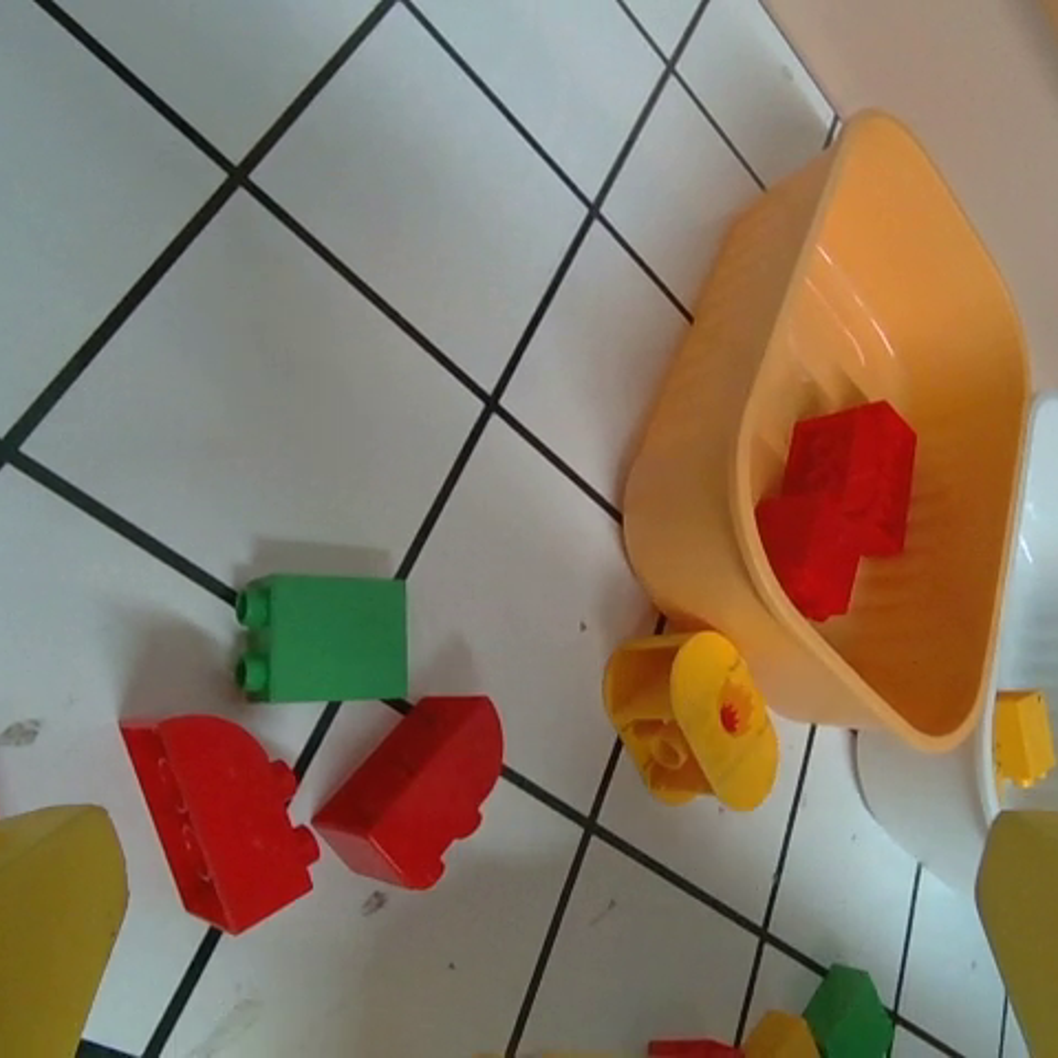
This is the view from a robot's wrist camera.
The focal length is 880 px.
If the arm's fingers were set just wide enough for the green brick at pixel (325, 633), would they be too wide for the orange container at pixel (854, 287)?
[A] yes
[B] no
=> B
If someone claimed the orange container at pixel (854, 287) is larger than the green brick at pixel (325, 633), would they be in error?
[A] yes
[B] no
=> B
